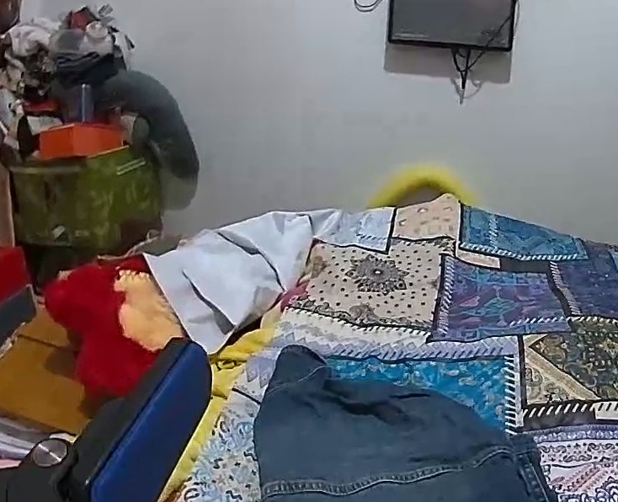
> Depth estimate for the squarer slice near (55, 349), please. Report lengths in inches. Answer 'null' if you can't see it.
null
> Give the pixel coordinates of a red plush toy. Answer 'null' if you can't see it.
(103, 326)
> Locate a white cloth with one point. Answer 'null' if you can't see it.
(229, 274)
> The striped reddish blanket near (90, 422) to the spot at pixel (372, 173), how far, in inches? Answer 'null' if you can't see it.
null
> Work out how far the spot at pixel (465, 71) is from the camera's viewpoint. Report lengths in inches.
It's about 61.2in away.
> Which of the spot at pixel (33, 108) and the spot at pixel (452, 480) is at the greater distance from the camera?
Farther: the spot at pixel (33, 108)
> Where in the image do you see the jeans, and how far from the camera (in inches)? Answer 'null' if you can't see it.
(401, 483), 16.1in
